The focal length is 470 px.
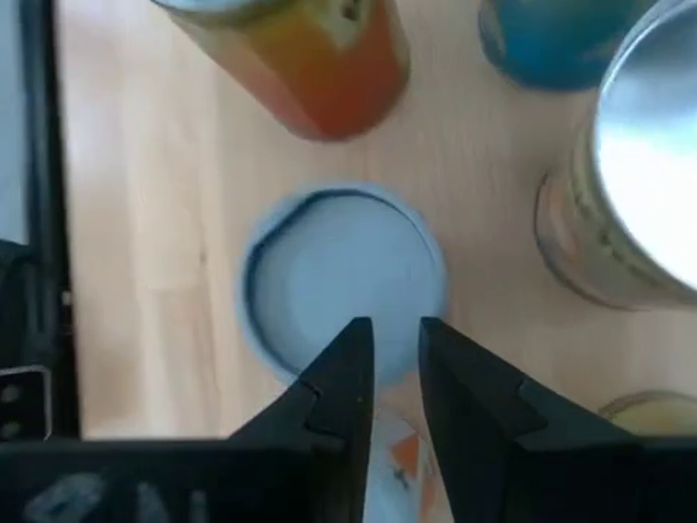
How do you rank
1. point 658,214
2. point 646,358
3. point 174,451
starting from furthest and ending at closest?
1. point 646,358
2. point 658,214
3. point 174,451

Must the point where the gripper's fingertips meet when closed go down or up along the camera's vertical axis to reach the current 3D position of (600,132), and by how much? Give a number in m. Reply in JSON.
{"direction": "up", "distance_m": 0.042}

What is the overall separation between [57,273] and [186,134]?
0.120m

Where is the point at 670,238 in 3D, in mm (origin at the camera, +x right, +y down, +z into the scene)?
(57, -4, 81)

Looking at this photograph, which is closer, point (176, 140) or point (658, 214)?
point (658, 214)

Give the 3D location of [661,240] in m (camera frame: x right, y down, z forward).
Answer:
(0.056, -0.004, 0.081)

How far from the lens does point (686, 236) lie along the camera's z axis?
0.264 ft

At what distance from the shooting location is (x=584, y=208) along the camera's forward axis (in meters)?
0.101

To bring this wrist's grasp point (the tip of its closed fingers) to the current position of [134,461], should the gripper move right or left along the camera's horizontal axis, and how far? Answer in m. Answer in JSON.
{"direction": "left", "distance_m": 0.028}

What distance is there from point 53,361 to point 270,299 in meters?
0.203

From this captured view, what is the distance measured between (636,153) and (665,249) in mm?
18

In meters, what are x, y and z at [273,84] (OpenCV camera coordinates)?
(-0.024, -0.057, 0.151)

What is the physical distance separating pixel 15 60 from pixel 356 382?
14.35 inches

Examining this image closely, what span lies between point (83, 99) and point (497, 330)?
0.286 metres

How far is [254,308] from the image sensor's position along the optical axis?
146 millimetres

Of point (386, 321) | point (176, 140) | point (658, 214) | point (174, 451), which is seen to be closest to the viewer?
point (174, 451)

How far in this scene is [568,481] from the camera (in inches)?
1.75

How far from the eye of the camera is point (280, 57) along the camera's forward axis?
0.441 ft

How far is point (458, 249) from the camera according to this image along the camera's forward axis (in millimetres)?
186

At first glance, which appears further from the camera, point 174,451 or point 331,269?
point 331,269

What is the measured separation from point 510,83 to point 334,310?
11.9 cm

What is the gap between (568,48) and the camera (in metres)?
0.156

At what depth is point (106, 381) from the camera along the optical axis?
0.908 feet

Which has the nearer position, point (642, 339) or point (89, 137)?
point (642, 339)

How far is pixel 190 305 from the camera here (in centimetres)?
26.6

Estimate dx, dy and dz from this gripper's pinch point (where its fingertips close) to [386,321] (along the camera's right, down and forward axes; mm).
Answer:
(-2, -1, 27)

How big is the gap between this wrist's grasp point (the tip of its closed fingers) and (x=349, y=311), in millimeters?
35
